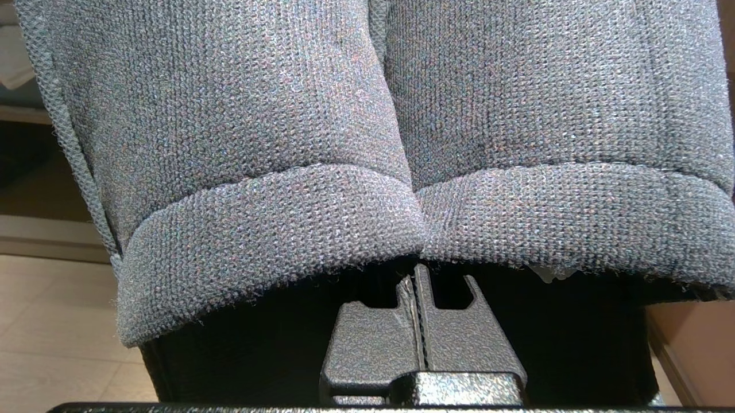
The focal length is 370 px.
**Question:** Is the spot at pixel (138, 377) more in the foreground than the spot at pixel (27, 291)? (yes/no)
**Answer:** yes

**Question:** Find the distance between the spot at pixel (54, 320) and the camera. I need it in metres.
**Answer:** 0.847

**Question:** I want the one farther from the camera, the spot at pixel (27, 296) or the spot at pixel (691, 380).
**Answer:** spot at pixel (27, 296)

